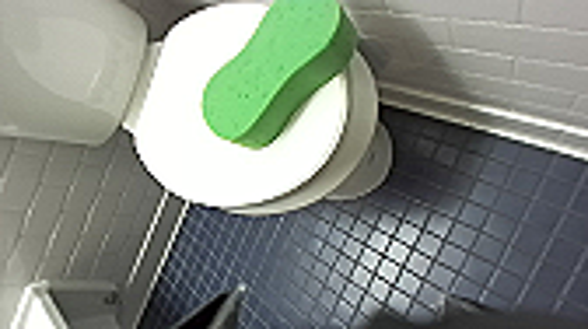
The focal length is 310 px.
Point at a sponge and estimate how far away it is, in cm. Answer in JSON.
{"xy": [295, 54], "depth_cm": 37.7}
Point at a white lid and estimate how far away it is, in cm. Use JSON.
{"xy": [218, 173], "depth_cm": 50.4}
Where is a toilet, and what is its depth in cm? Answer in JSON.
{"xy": [96, 82], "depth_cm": 66.1}
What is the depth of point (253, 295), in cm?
98.2
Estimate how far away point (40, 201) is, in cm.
84.7
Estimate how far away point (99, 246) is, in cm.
103.0
